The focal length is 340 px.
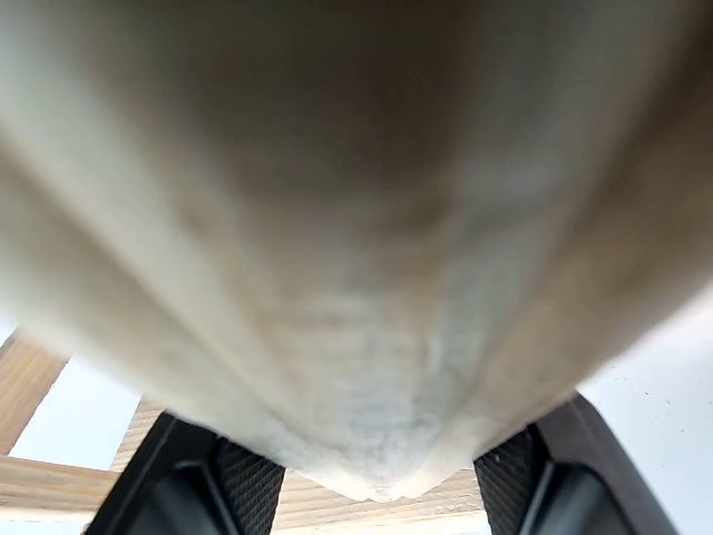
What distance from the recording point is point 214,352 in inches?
2.38

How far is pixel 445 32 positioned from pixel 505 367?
49 millimetres

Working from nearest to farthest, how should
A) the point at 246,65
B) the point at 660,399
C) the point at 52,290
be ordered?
1. the point at 246,65
2. the point at 52,290
3. the point at 660,399

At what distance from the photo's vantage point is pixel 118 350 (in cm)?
5.6

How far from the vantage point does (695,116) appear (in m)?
0.037

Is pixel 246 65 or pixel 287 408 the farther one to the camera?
pixel 287 408

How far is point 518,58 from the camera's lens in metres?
0.038

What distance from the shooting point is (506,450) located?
0.201 feet

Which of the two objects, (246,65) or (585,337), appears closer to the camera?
(246,65)

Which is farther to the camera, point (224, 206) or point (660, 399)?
point (660, 399)

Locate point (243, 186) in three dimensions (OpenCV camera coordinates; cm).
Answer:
(-1.5, -1.2, 4.0)

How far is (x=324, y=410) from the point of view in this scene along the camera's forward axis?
6.2 cm

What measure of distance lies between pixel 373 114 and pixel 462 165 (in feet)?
0.038

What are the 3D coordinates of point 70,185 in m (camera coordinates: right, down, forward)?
(-0.039, -0.013, 0.044)

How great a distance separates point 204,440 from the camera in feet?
0.182

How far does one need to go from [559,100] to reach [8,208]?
0.076m

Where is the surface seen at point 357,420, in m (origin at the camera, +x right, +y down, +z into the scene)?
(-0.002, 0.024, 0.062)

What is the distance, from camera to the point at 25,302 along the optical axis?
62mm

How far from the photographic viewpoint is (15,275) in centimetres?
5.8

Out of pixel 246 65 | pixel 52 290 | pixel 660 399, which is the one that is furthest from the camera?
pixel 660 399

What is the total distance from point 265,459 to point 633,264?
0.235ft

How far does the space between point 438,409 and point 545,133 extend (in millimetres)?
45

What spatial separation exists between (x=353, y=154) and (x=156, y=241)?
0.093ft
